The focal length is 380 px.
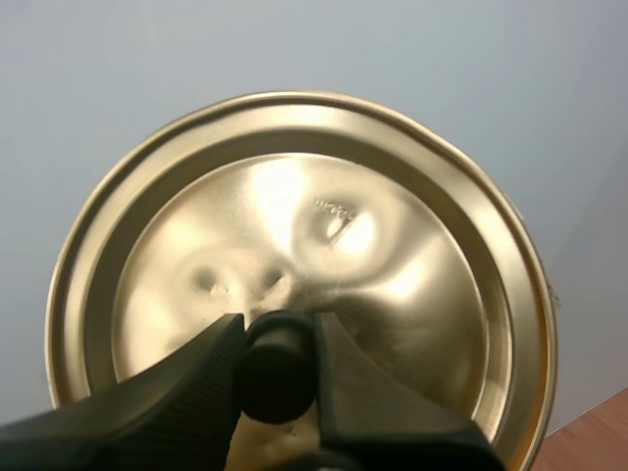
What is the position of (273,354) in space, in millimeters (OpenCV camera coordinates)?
(-14, 34, 109)

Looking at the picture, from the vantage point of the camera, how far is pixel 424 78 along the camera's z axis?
334 millimetres

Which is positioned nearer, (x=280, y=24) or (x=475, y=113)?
(x=280, y=24)

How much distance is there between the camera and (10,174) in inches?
11.42

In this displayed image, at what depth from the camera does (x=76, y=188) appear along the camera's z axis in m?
0.304

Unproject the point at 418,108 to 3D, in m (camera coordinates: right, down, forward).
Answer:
(0.088, -0.114, 0.343)

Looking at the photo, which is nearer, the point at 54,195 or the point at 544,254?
the point at 54,195

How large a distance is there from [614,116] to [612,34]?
8.1 centimetres

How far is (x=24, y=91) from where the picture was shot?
27.3cm

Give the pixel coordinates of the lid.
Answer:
[392,195]

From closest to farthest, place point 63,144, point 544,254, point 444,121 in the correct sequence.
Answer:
point 63,144
point 444,121
point 544,254

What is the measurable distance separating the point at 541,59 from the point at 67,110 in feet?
1.339

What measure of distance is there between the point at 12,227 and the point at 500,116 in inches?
17.30

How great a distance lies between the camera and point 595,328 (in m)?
0.509

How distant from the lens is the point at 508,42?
0.340 metres

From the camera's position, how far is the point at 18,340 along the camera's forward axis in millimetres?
340

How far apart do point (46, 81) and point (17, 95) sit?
2.3 cm

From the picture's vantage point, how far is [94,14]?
0.265 meters
